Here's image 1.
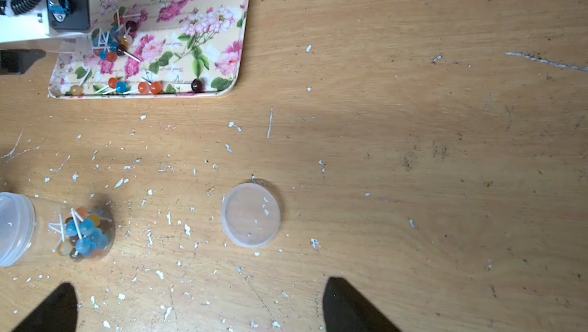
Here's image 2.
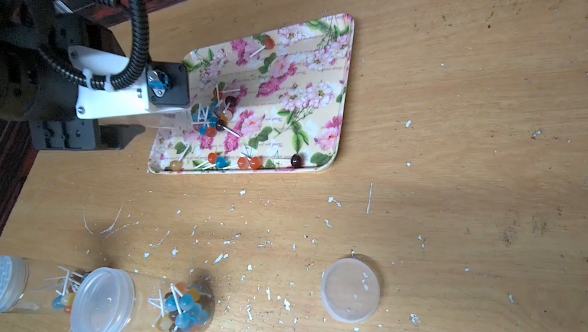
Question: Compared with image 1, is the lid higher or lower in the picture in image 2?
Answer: Lower.

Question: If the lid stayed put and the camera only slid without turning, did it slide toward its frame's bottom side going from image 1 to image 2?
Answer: No.

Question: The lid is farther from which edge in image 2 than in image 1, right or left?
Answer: Left.

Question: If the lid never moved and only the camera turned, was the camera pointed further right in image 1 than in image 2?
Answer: Yes.

